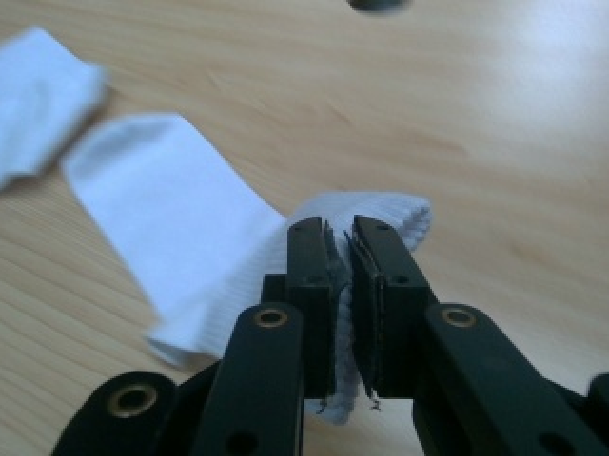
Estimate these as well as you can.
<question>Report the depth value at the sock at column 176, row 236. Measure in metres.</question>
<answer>0.232</answer>
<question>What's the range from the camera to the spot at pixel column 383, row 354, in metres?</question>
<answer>0.075</answer>
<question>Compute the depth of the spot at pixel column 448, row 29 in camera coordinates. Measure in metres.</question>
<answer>0.290</answer>
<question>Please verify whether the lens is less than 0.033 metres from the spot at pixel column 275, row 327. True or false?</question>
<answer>False</answer>
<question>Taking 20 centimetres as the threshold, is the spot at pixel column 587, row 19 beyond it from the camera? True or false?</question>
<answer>True</answer>
